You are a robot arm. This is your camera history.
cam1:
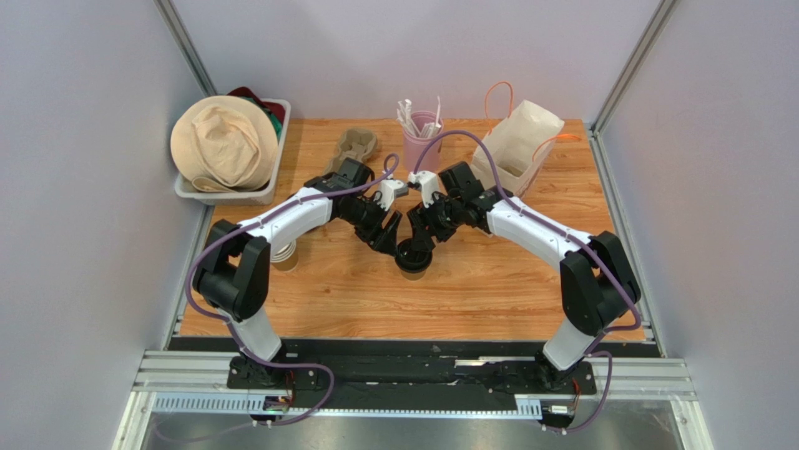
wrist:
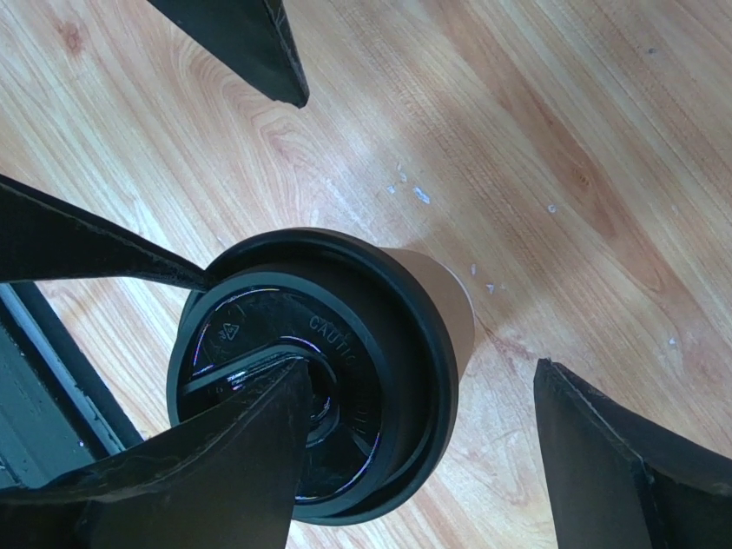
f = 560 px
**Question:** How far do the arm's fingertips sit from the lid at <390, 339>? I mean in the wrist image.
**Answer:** 14 mm

